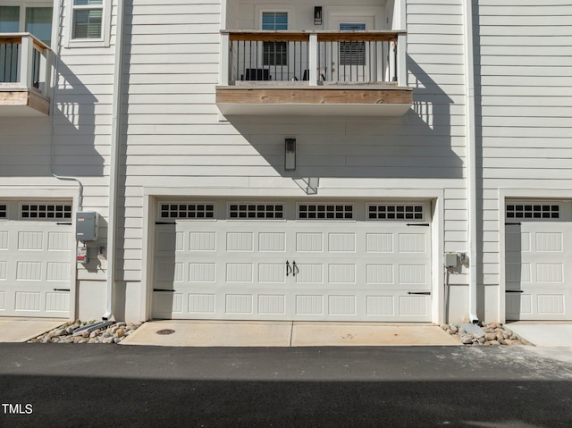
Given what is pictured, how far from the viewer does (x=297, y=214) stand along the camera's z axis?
6.76 m

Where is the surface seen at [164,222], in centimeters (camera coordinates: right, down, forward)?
(-210, 15, 683)

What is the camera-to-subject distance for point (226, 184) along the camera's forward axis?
6.63 meters

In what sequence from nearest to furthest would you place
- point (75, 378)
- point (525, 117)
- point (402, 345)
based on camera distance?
point (75, 378)
point (402, 345)
point (525, 117)

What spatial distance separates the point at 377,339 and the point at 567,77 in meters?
5.38

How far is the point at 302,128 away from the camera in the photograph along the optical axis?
262 inches

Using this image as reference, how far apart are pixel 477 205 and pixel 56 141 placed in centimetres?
715

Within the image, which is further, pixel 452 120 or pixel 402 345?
pixel 452 120

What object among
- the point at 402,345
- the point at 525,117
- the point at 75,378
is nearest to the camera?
the point at 75,378

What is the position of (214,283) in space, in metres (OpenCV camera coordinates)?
(-1.20, 1.18, 6.72)

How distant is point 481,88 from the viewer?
6.62m

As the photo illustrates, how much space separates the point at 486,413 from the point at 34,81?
26.7ft

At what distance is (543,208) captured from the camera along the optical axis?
21.8 ft

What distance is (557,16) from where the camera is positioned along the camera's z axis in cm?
668

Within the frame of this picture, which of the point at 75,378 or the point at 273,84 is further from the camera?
the point at 273,84

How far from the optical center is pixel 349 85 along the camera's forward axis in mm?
6234

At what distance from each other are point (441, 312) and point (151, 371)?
4.45 metres

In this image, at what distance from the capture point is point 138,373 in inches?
177

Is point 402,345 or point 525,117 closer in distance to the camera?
point 402,345

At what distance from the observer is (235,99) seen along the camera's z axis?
6148 millimetres

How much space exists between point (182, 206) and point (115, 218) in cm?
111

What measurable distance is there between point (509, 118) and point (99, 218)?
23.1 feet

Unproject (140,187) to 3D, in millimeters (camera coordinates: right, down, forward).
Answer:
(-2450, -452, 6695)
